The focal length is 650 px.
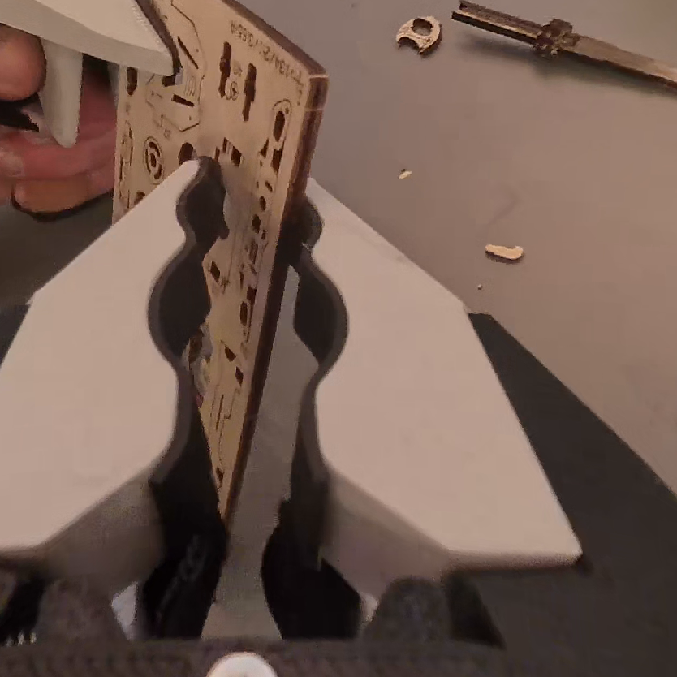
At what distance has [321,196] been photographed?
0.121 m

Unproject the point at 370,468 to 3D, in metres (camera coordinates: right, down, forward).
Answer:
(0.003, 0.014, 0.075)

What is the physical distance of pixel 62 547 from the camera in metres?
0.064

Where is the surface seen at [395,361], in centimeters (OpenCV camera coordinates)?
(0.7, 0.2, 8.9)

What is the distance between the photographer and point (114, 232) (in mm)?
105

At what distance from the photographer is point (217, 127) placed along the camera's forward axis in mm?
138

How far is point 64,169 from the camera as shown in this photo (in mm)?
233

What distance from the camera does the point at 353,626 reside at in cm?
20.3

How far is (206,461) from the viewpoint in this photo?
18.3 cm

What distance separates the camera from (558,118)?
0.235m

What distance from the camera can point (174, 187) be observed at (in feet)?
0.385
